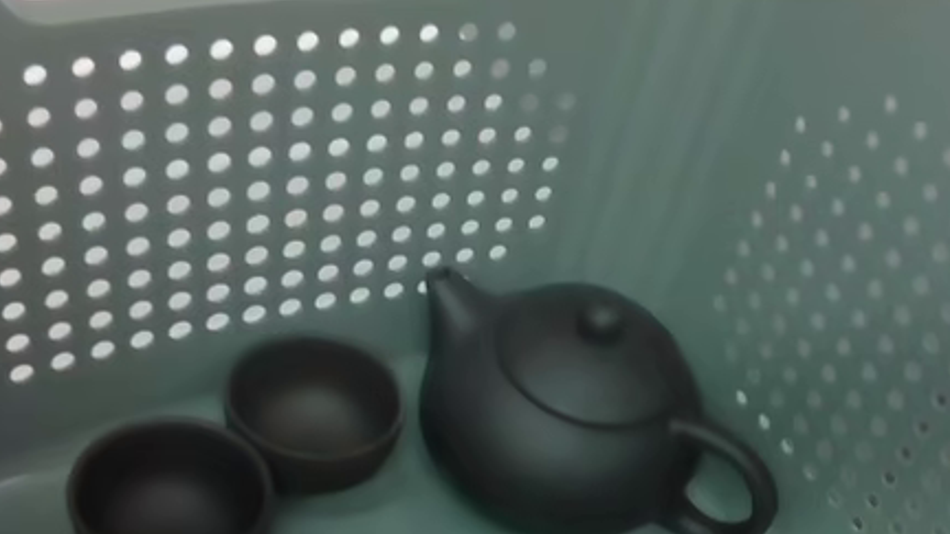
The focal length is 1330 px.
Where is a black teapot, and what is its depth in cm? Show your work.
Location: (566, 420)
Endpoints: (423, 394), (725, 429)
Size in the image = √((725 − 423)² + (429 − 394)²) = 304 px
Physical size ≈ 8.7 cm
Distance from the camera = focal length × physical size / size in the image = 1330 × 8.7 / 304 = 38.1 cm
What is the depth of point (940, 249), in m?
0.322
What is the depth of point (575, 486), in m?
0.364
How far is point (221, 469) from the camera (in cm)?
35.2
